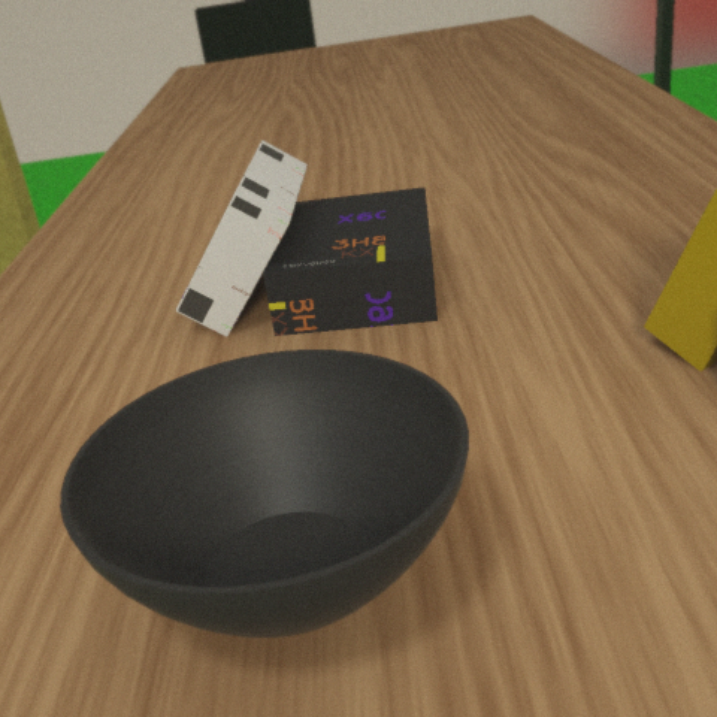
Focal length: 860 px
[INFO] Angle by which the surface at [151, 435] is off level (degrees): 66
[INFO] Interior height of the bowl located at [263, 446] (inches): 2
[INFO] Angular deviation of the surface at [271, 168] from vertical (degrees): 54
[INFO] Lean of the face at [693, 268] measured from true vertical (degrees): 0
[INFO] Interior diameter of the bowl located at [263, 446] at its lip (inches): 5
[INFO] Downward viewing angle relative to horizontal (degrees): 28
